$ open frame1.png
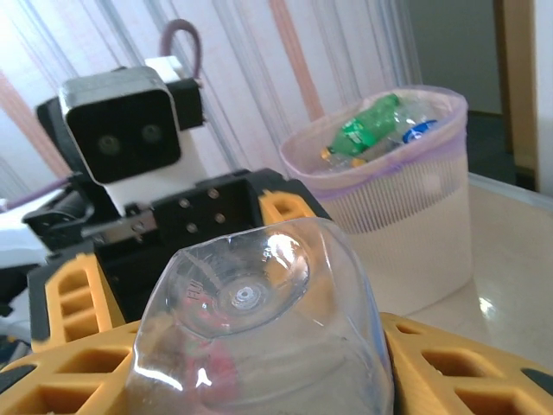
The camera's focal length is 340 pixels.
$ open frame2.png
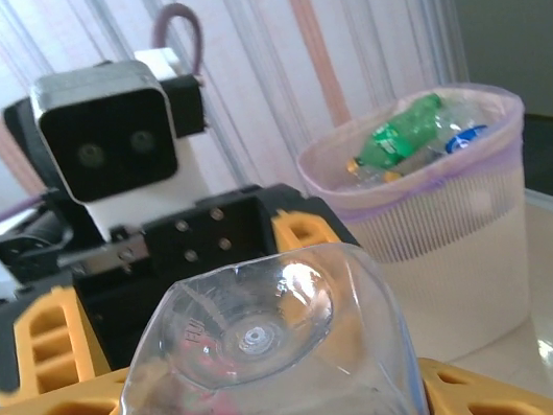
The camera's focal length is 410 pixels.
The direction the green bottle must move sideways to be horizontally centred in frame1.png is left.
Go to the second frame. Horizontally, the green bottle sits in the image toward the right.
